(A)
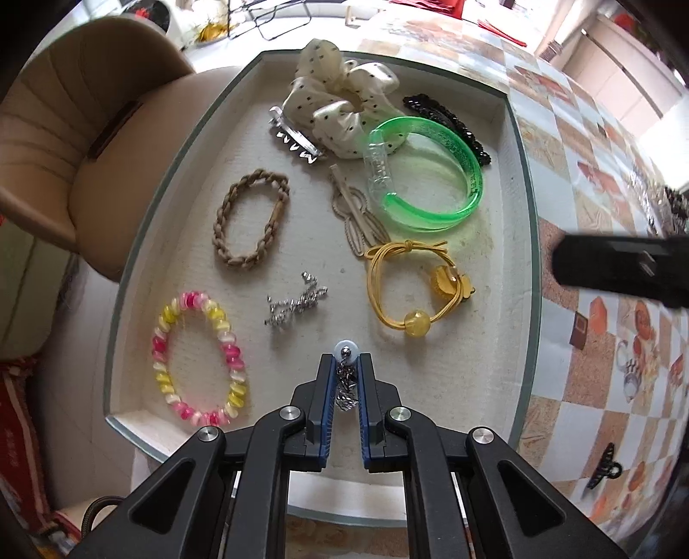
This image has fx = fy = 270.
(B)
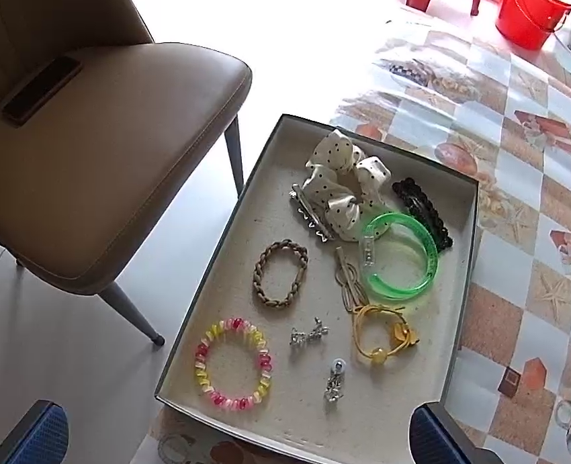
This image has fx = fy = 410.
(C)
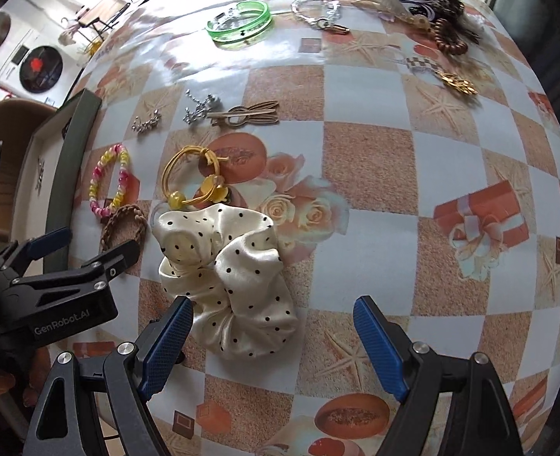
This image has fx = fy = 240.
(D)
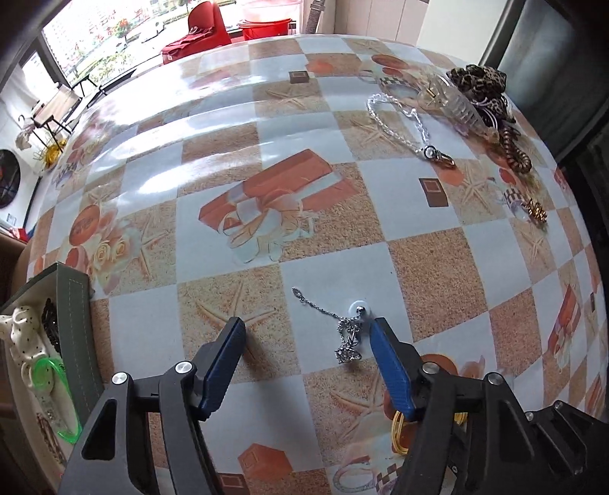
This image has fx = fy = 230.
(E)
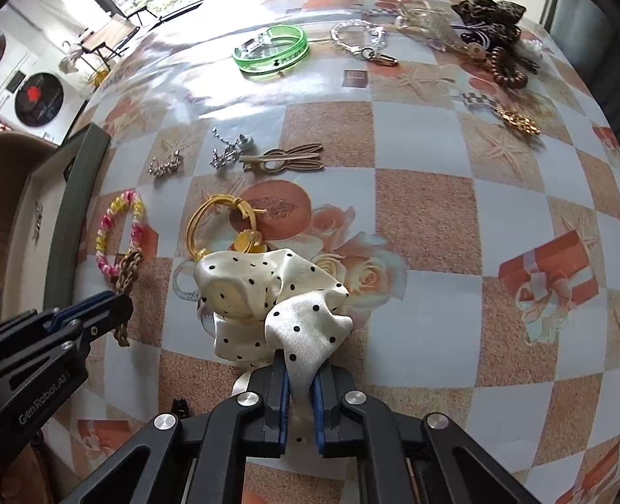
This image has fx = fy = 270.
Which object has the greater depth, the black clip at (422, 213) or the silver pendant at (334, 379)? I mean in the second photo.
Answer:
the black clip
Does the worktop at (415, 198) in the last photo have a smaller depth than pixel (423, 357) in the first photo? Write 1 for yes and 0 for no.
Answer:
0
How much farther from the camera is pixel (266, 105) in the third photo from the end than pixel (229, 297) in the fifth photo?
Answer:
5.9 centimetres
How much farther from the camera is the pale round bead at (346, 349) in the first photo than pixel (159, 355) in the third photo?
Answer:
5.8 centimetres
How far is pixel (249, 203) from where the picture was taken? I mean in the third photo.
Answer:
15.8 centimetres
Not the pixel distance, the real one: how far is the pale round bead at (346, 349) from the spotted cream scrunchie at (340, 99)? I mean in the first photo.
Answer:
15.9 centimetres
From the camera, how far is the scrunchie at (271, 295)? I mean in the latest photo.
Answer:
11.5 centimetres
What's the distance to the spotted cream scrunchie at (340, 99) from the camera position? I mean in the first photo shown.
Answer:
14.3 centimetres
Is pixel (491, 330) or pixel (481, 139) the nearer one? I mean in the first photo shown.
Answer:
pixel (491, 330)
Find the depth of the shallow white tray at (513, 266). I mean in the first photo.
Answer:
13.4 centimetres
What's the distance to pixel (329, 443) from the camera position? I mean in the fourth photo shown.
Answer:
10.3 centimetres
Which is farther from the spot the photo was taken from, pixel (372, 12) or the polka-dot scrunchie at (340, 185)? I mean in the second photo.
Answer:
pixel (372, 12)
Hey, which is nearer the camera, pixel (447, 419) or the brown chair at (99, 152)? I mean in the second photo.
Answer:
pixel (447, 419)
